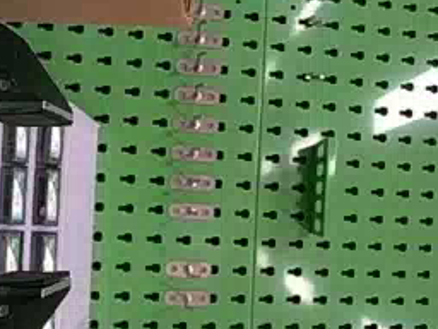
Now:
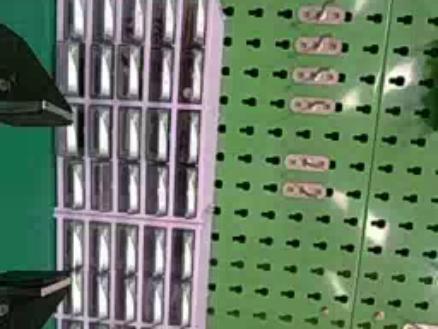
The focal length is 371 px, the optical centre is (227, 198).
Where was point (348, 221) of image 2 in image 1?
[234, 327]
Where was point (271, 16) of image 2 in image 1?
[147, 124]
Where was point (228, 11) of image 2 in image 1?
[105, 117]
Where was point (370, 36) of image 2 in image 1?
[243, 145]
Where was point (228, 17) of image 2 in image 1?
[103, 125]
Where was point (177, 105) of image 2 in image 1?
[31, 227]
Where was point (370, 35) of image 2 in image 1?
[243, 143]
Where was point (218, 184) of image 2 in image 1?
[96, 294]
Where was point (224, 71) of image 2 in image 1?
[102, 176]
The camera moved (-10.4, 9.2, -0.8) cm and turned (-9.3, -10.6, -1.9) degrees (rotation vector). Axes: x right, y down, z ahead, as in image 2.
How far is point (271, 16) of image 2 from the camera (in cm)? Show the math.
Same point in image 1: (147, 124)
Lens distortion: small
With the camera's turn undone = (147, 124) rotated by (9.3, 10.6, 1.9) degrees = (218, 59)
Disparity in x = 218 - 271 = -53 px
Pixels from centre = 218 - 227 = -9 px
Depth = (focal length * move right - pixels from centre * move ahead) / disparity = (371 * (-10.4) - (-9) * (-0.8)) / (-53) = (-3858.4 - 7.2) / (-53) = -3865.6 / (-53) = 72.9 cm
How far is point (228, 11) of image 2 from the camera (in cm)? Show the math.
Same point in image 1: (105, 117)
Lens distortion: small
With the camera's turn undone = (105, 117) rotated by (9.3, 10.6, 1.9) degrees = (177, 53)
Disparity in x = 177 - 228 = -51 px
Pixels from centre = 177 - 227 = -50 px
Depth = (focal length * move right - pixels from centre * move ahead) / disparity = (371 * (-10.4) - (-50) * (-0.8)) / (-51) = (-3858.4 - 40) / (-51) = -3898.4 / (-51) = 76.4 cm
